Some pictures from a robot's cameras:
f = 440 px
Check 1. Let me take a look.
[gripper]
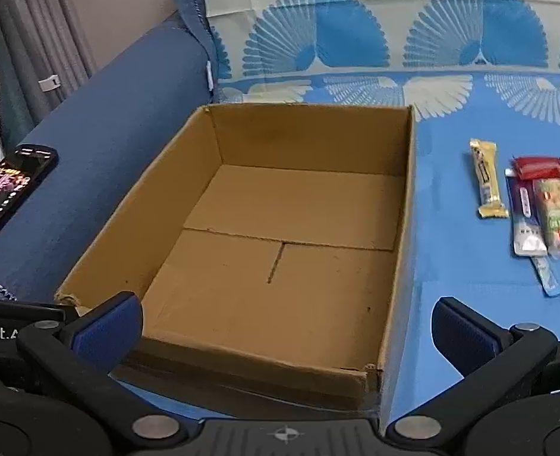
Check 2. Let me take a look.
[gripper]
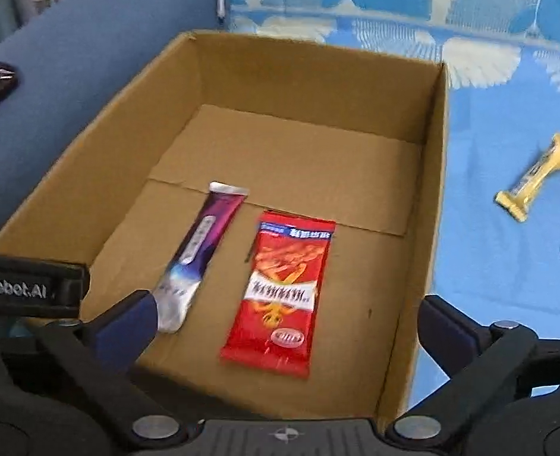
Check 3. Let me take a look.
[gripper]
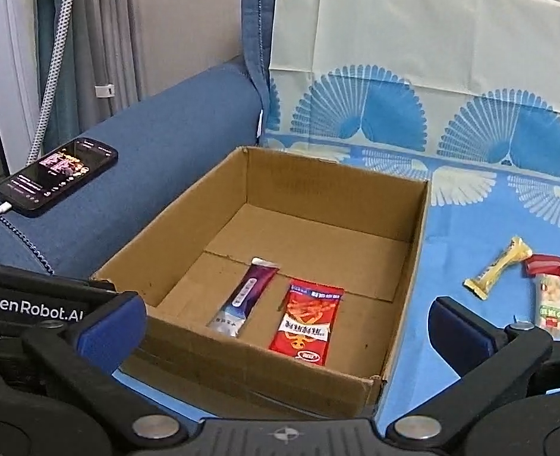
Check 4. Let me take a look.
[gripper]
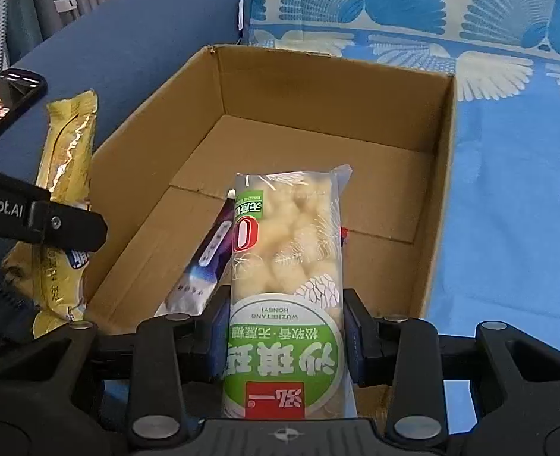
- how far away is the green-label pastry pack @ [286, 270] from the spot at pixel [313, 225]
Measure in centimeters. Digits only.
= 2.0
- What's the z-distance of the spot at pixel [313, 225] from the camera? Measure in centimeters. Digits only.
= 14.5
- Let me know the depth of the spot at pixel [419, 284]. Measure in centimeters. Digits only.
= 28.8
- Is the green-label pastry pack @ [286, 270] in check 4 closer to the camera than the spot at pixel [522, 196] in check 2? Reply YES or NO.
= YES
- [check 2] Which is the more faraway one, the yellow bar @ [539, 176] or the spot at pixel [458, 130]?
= spot at pixel [458, 130]
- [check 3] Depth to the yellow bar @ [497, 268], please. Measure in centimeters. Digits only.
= 56.5
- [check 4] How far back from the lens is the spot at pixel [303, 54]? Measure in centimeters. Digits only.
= 44.1
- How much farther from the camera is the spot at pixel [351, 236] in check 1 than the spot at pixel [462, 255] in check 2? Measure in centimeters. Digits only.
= 10.2
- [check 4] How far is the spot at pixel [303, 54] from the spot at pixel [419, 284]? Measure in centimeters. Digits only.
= 27.6
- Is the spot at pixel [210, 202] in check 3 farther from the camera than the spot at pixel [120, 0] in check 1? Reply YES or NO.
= NO
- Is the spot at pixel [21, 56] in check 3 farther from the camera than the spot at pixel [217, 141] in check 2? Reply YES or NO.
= YES
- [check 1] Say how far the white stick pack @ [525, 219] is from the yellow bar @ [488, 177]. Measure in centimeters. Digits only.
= 7.5
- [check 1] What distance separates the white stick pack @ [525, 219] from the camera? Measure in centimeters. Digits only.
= 47.8
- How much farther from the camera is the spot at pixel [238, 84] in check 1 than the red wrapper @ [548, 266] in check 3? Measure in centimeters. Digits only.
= 25.0
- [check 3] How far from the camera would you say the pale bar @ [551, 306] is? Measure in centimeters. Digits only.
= 49.5
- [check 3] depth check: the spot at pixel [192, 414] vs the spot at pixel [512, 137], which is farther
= spot at pixel [512, 137]
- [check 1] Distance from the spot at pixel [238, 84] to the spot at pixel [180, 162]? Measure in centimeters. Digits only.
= 33.5
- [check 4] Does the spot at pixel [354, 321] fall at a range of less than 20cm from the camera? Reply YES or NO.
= YES
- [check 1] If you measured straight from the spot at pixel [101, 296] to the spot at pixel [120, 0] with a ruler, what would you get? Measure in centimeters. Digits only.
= 88.8
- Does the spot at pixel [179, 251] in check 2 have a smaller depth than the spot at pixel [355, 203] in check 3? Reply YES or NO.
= YES
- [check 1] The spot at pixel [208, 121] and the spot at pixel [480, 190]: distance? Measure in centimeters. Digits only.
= 37.0
